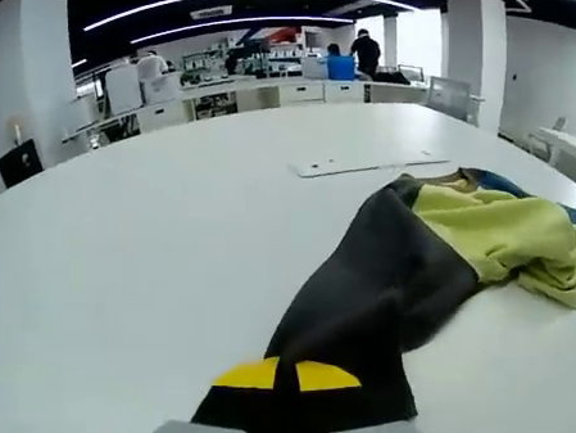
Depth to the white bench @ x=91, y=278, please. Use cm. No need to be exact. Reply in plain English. In this image, the depth of the white bench @ x=91, y=278 is roughly 23 cm.
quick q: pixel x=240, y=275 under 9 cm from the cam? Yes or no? No
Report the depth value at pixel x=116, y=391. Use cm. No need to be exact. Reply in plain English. Along the camera's viewing axis, pixel x=116, y=391 is 13 cm out.
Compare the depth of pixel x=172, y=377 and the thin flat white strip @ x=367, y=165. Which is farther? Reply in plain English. Of pixel x=172, y=377 and the thin flat white strip @ x=367, y=165, the one farther from the camera is the thin flat white strip @ x=367, y=165.
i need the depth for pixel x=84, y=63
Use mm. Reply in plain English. The depth of pixel x=84, y=63 is 4198 mm.
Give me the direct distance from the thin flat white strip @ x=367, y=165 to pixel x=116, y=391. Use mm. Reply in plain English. The distance of the thin flat white strip @ x=367, y=165 from pixel x=116, y=391 is about 424 mm.
